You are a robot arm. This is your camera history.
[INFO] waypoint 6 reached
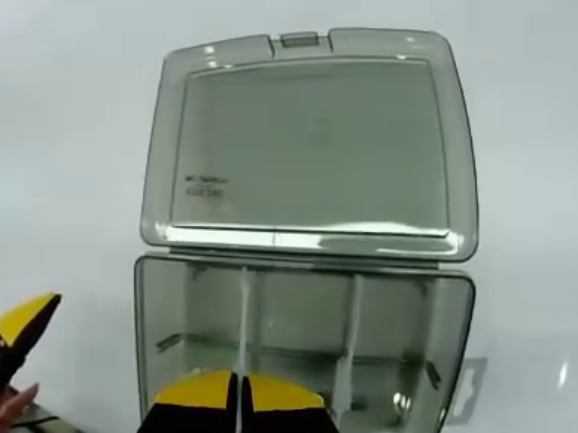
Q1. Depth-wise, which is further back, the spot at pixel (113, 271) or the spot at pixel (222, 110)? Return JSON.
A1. {"estimate": "spot at pixel (113, 271)"}

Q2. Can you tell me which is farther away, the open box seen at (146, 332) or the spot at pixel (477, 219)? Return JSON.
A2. {"estimate": "open box seen at (146, 332)"}

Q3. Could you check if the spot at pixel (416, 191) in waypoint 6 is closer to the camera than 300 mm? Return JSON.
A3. {"estimate": true}

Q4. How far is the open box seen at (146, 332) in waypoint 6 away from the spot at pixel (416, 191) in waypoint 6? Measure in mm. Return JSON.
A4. {"estimate_mm": 152}

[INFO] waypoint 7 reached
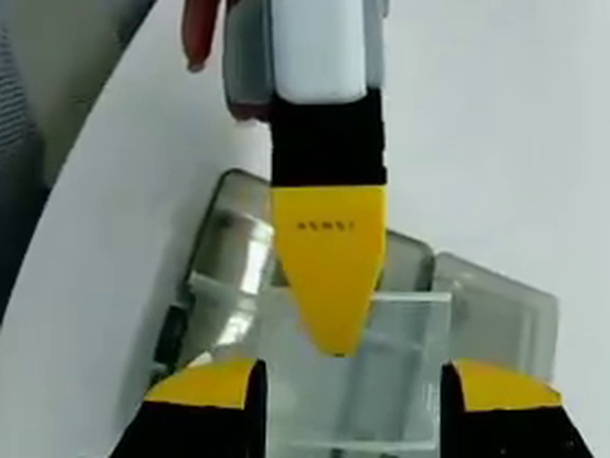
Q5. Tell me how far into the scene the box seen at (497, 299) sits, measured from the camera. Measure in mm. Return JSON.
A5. {"estimate_mm": 265}

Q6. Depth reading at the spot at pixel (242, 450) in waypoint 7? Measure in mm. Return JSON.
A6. {"estimate_mm": 74}

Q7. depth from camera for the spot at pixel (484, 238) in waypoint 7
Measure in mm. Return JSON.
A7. {"estimate_mm": 306}

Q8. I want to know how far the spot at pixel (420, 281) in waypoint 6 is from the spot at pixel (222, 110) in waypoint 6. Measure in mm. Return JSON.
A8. {"estimate_mm": 142}

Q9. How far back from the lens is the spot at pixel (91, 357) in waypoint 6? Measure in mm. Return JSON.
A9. {"estimate_mm": 200}

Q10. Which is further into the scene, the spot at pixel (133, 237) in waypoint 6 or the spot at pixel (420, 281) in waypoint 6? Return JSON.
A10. {"estimate": "spot at pixel (133, 237) in waypoint 6"}

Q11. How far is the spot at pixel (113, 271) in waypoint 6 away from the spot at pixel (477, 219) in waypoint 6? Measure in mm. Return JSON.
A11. {"estimate_mm": 225}

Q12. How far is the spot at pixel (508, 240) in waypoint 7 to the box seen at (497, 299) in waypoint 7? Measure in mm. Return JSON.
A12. {"estimate_mm": 68}

